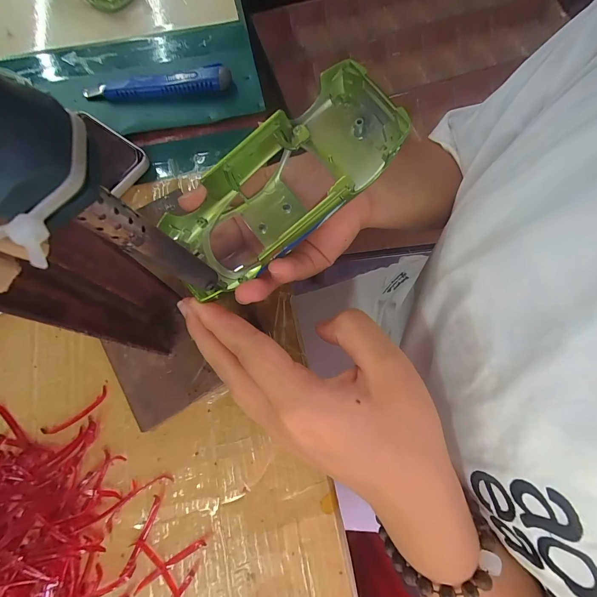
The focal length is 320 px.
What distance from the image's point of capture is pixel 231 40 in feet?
0.985

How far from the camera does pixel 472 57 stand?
2.247 ft

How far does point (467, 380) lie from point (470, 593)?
0.345ft

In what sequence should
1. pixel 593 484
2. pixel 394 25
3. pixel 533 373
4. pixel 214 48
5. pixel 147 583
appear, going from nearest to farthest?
pixel 593 484 < pixel 533 373 < pixel 147 583 < pixel 214 48 < pixel 394 25

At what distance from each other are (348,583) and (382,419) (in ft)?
0.443

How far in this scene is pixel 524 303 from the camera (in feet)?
0.566

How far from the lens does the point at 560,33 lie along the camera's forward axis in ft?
0.709

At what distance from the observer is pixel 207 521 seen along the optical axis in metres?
0.201

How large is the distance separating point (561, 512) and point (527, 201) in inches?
6.19

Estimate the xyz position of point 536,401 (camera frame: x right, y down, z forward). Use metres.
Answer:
(0.119, 0.051, 0.160)

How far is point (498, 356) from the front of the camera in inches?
7.13

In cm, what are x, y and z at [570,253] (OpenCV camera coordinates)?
(13.4, -2.2, 15.7)

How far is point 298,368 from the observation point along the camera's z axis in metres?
0.143

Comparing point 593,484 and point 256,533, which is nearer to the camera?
point 593,484

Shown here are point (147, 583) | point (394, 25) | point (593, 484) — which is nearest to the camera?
point (593, 484)

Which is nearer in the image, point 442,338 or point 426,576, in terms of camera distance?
point 426,576

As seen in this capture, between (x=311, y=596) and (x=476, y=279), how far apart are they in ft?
0.709

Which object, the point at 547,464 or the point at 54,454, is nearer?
the point at 547,464

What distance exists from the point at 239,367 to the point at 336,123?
134mm

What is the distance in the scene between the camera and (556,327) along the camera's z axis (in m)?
0.159

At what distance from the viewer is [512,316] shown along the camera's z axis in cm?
17.7

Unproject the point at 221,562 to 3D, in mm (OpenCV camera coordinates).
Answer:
(-47, 161, 194)

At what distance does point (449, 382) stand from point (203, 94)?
31.1 cm
